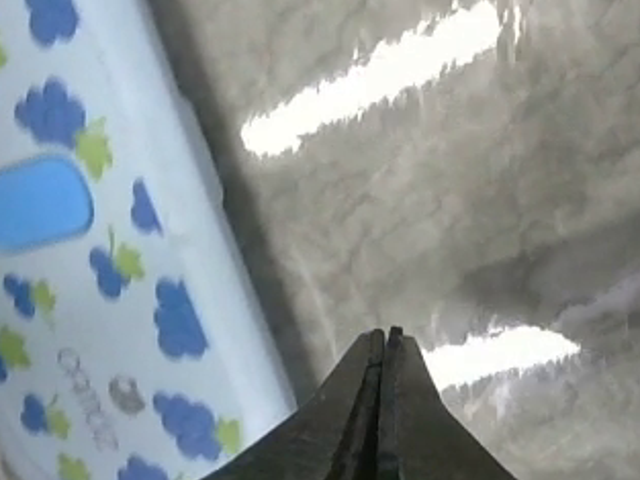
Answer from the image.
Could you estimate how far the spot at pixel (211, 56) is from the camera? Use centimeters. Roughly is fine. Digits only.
17
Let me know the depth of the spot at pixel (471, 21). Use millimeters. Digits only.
142
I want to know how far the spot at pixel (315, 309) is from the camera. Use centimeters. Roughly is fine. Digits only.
18
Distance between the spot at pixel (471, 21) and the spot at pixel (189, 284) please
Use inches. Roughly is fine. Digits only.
3
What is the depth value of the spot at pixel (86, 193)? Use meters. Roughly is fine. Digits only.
0.19
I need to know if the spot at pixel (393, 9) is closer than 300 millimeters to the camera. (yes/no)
yes
